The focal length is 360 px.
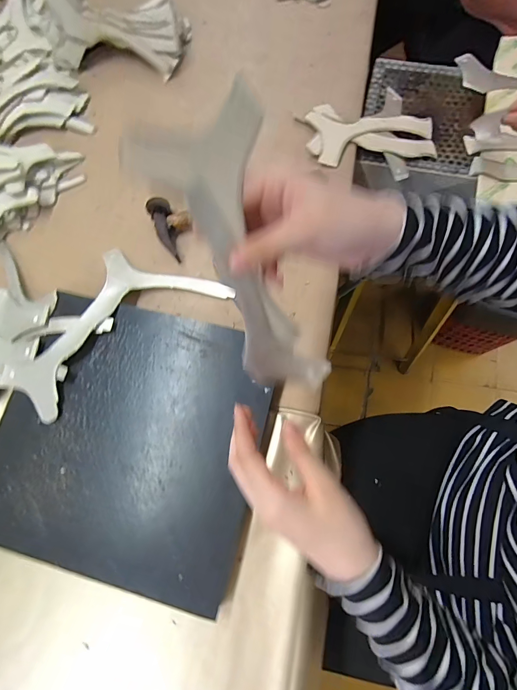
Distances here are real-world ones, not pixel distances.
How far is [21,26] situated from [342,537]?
0.934m

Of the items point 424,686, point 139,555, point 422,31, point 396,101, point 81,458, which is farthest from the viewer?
point 422,31

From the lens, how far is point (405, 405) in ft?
3.593

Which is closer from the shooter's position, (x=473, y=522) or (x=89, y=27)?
(x=473, y=522)

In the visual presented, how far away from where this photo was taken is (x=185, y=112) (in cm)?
60.0

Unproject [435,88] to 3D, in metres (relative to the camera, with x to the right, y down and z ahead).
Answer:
(0.278, -0.393, 0.591)

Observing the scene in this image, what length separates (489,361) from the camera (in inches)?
44.04

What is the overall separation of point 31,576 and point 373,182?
676 millimetres

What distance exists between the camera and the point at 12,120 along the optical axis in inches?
22.91

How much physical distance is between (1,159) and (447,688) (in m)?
0.739

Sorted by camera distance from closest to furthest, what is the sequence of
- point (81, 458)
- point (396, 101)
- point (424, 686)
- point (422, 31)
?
point (424, 686)
point (81, 458)
point (396, 101)
point (422, 31)

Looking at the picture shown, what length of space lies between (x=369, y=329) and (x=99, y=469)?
0.845 meters

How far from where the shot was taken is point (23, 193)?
0.519m

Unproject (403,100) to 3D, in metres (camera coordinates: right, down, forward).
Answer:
(0.226, -0.371, 0.585)

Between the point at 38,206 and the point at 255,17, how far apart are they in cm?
45.1

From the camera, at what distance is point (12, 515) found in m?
0.374

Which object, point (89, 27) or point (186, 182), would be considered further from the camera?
point (89, 27)

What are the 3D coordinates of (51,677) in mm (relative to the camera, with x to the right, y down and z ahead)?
(-210, 338, 335)

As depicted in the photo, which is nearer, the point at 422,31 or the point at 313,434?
the point at 313,434

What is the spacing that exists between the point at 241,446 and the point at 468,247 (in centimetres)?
24.7

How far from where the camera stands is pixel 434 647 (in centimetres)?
22.7

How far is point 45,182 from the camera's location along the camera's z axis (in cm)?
54.5

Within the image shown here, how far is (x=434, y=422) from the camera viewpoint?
1.797 ft
